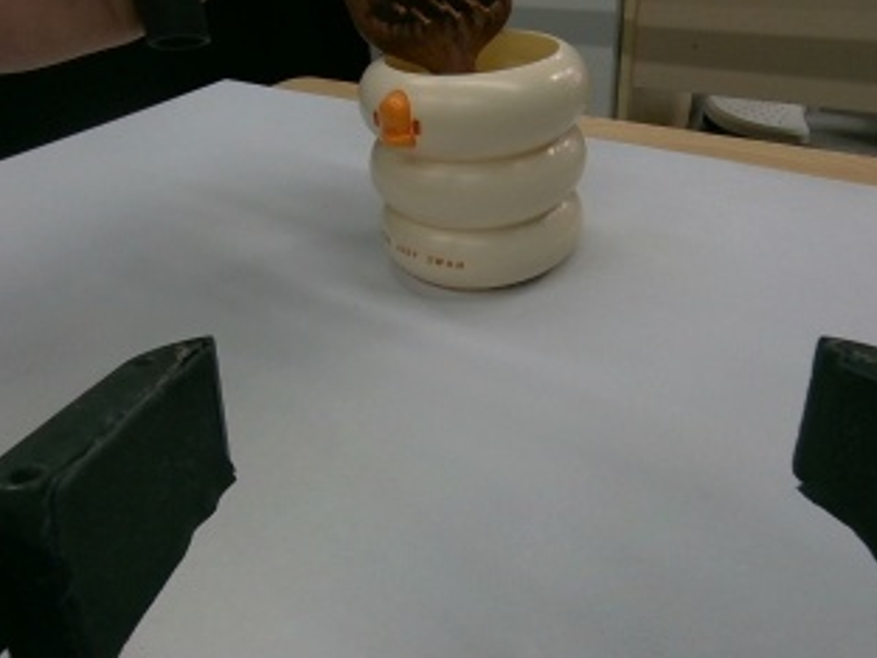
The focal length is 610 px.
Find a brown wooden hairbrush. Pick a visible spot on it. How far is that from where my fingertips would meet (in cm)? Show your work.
Where the fingertips would meet: pixel (502, 355), depth ≈ 11.2 cm
Brown wooden hairbrush: pixel (428, 21), depth ≈ 26.7 cm
Forward = object depth - fingertip depth = 26.7 - 11.2 = 15.5 cm
Right of the fingertips ≈ -2.0 cm
Down from the fingertips ≈ -13.8 cm
Distance = sqrt(forward^2 + right^2 + down^2) = sqrt(15.5^2 + (-2.0)^2 + (-13.8)^2) = 20.8 cm
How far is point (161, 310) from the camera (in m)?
0.304
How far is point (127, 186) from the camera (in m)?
0.433
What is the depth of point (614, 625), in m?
0.164
